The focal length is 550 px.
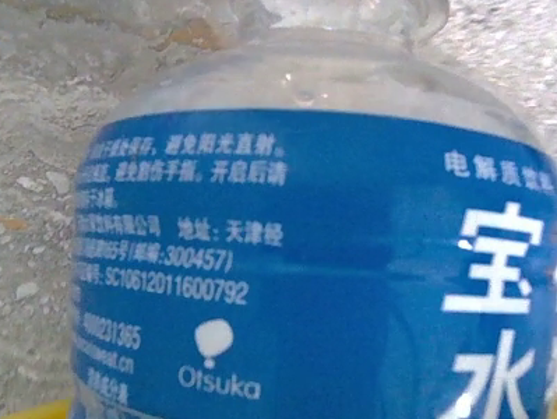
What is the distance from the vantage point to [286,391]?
5.3 centimetres

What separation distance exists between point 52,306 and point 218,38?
0.234 feet

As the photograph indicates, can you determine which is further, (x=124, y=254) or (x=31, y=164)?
(x=31, y=164)

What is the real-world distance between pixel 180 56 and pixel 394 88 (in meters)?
0.077

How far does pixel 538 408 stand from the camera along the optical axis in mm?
63

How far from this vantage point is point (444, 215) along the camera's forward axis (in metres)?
0.056

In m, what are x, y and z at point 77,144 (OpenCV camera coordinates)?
(-0.044, -0.014, 0.120)

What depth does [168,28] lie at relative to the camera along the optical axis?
0.126 meters

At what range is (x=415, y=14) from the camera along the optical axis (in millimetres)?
78

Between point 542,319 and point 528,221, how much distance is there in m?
0.012

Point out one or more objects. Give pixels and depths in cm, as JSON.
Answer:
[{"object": "blue-labelled bottle", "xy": [320, 293], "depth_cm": 5.4}]

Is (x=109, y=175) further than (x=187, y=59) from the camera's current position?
No

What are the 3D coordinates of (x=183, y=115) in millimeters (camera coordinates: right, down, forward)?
(-11, -11, 62)

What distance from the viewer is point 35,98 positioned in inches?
4.62

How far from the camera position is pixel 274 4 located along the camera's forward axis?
0.074 meters

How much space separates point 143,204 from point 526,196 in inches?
1.72

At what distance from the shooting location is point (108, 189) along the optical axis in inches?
2.58

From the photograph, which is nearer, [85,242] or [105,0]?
[85,242]
